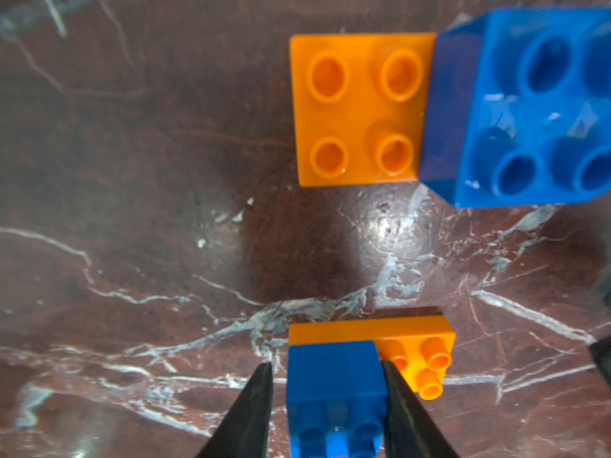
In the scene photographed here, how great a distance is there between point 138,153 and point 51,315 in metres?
0.069

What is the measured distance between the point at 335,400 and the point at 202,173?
0.245 feet

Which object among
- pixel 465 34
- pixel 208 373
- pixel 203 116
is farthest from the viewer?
pixel 208 373

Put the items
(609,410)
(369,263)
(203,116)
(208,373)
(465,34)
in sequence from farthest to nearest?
(609,410)
(208,373)
(369,263)
(203,116)
(465,34)

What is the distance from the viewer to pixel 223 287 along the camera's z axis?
94 mm

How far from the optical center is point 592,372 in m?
0.121

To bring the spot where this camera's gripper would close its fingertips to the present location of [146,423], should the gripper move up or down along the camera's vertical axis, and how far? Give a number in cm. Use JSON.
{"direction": "down", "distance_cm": 3.5}

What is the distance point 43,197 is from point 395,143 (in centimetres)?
10.0

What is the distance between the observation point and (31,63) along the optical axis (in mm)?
66

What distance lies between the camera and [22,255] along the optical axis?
0.087 m

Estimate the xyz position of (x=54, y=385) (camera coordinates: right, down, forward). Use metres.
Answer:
(-0.103, 0.060, 0.113)

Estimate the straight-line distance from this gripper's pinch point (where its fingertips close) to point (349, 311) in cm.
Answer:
2.3

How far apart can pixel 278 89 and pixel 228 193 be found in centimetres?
3.2

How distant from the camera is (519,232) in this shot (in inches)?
3.42

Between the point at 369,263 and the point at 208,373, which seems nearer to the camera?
the point at 369,263

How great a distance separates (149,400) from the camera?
0.119 metres

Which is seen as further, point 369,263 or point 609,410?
point 609,410

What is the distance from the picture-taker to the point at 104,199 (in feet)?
0.263

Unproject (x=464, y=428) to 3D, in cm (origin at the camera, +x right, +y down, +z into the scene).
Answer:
(9.0, 10.5, 13.8)

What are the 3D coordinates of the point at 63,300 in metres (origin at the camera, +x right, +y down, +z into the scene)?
(-0.084, 0.023, 0.095)

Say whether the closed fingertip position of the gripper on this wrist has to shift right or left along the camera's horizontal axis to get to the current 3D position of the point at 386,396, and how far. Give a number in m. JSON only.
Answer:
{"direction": "right", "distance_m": 0.018}

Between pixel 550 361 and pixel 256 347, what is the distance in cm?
14.1

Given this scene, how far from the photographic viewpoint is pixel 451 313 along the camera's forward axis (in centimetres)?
10.2

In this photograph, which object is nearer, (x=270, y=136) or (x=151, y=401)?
(x=270, y=136)

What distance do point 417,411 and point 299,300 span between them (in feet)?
0.160

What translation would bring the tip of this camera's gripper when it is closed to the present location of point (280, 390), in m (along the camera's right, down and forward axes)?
(-0.018, 0.019, 0.024)

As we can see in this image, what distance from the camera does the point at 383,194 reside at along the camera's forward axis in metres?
0.080
